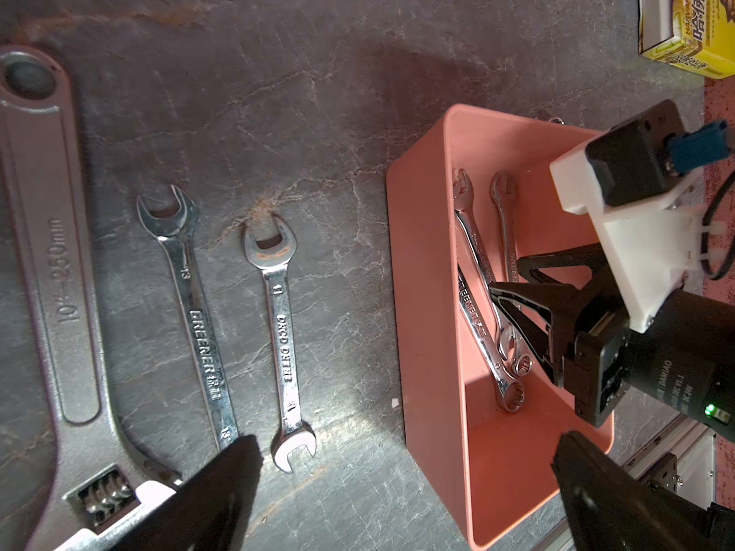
what correction lines the end effector up with the glossy salmon-pink plastic storage box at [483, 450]? horizontal and vertical -> 63 mm right and 152 mm down should do it.
Is the gripper currently to the right of the smaller double open-end wrench at [171, 230], so that it must move left? -> yes
camera view, up or down, to get the fingers pointed at the smaller double open-end wrench at [171, 230] -> Nudge it up.
Suppose you drive the end effector forward by 40 mm. Would you still come up short of the smaller double open-end wrench at [171, 230]? -> yes
Distance from the jaw tips to the glossy salmon-pink plastic storage box along the approach axis? -> About 105 mm.
